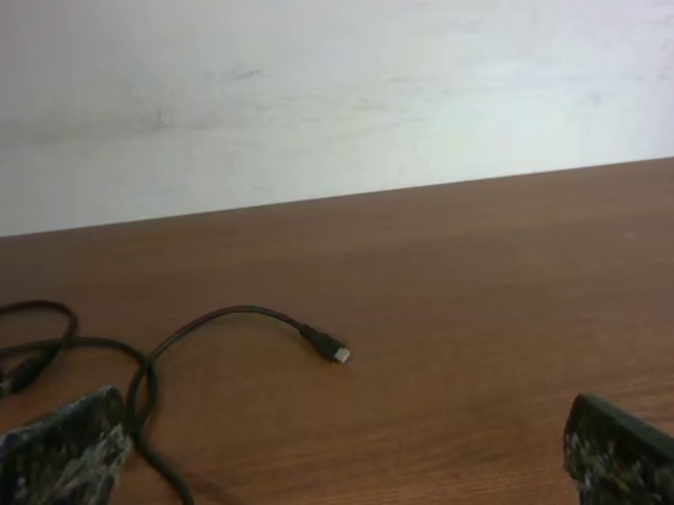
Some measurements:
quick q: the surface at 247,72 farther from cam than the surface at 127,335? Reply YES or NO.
YES

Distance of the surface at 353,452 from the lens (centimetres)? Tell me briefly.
That's 28.2 centimetres.

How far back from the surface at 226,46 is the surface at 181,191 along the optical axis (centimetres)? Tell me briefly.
8.2 centimetres behind.

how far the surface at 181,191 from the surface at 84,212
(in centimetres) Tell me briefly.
The distance is about 13.4 centimetres.

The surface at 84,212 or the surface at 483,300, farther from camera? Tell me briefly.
The surface at 84,212 sits farther back.

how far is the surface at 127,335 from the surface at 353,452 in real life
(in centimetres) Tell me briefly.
It's about 23.9 centimetres.

